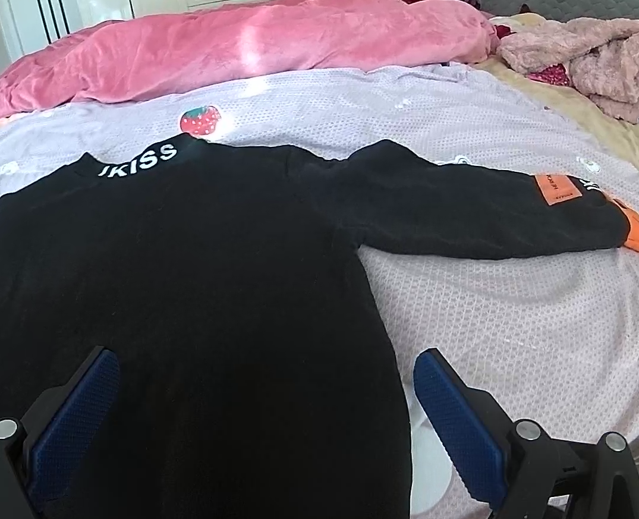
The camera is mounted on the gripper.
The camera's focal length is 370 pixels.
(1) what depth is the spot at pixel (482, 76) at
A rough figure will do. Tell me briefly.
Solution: 22 inches from the camera.
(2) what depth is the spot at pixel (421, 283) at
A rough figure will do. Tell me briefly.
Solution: 9 inches from the camera.
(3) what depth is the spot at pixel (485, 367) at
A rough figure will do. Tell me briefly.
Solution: 7 inches from the camera.
